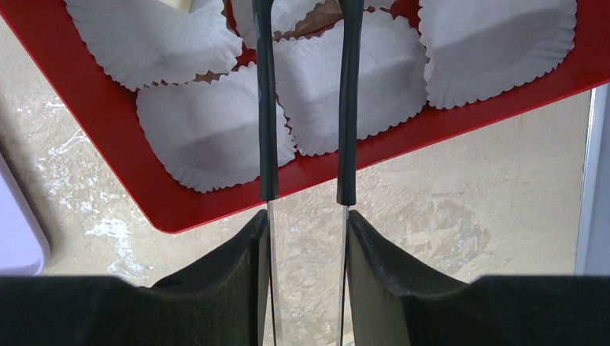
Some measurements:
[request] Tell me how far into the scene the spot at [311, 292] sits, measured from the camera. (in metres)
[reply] 0.284 metres.
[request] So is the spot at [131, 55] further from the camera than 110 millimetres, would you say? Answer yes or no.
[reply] yes
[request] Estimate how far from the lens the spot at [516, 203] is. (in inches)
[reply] The camera is 9.8 inches from the spot at [516, 203].
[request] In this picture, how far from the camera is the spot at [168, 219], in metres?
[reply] Its depth is about 0.188 metres.
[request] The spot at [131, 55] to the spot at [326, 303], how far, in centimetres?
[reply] Just about 23.2 centimetres.
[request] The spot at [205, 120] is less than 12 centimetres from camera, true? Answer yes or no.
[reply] no
